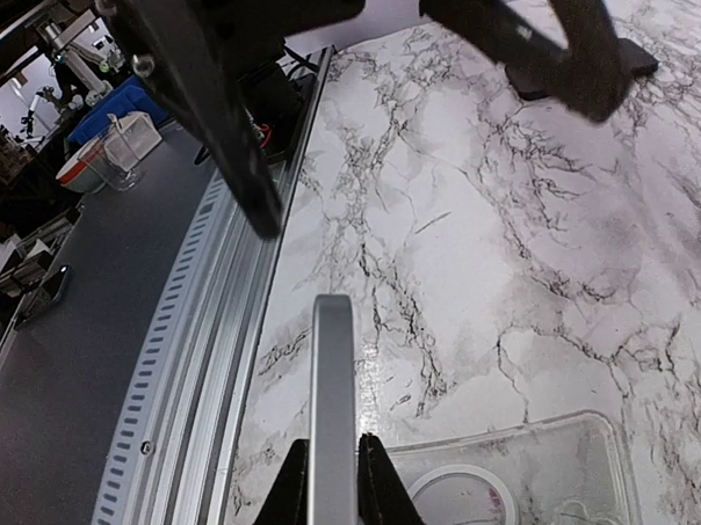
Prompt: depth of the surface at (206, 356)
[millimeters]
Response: Roughly 276mm.

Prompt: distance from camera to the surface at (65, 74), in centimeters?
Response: Roughly 232.3cm.

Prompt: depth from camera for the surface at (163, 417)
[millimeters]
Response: Roughly 252mm.

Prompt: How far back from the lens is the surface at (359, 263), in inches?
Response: Roughly 10.6in.

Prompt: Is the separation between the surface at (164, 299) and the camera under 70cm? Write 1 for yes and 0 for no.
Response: 1

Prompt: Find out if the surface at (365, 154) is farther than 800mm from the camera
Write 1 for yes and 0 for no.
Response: 0

